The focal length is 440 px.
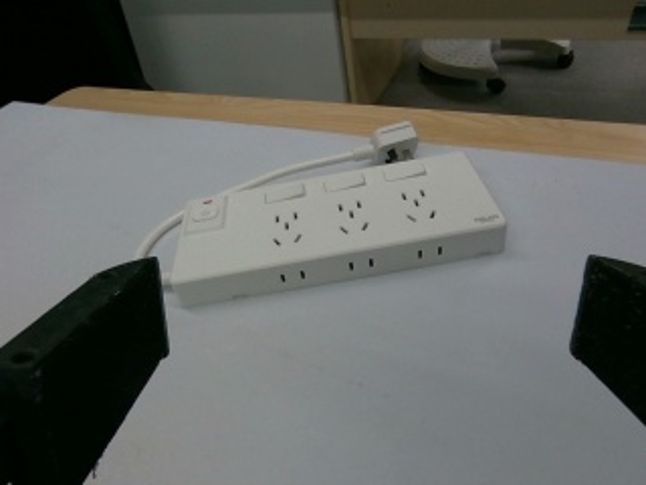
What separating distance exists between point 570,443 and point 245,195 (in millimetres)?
250

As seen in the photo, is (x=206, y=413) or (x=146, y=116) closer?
(x=206, y=413)

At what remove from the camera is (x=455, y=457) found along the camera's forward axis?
0.197 meters

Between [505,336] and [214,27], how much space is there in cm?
167.7

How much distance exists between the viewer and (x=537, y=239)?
0.285 meters

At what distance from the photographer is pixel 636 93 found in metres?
1.555

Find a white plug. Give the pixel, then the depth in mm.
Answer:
[394,138], 342 mm

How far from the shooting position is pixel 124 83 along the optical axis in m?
1.502

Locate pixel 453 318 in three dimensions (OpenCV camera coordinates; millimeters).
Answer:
(75, 44, 252)

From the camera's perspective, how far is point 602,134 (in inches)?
15.44

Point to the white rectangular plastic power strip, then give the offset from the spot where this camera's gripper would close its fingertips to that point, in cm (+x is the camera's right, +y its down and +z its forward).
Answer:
[344,237], offset (0.3, -1.0, 16.6)

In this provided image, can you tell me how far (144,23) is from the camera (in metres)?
1.692

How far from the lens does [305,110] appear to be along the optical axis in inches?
20.31

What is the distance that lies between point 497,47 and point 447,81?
0.350 metres

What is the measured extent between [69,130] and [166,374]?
1.343 ft

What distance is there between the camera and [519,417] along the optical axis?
206mm

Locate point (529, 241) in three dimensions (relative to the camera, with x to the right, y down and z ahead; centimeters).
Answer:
(13.5, -0.1, 28.5)

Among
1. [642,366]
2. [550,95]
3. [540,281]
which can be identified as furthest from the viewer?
[550,95]

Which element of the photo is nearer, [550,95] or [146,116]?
[146,116]
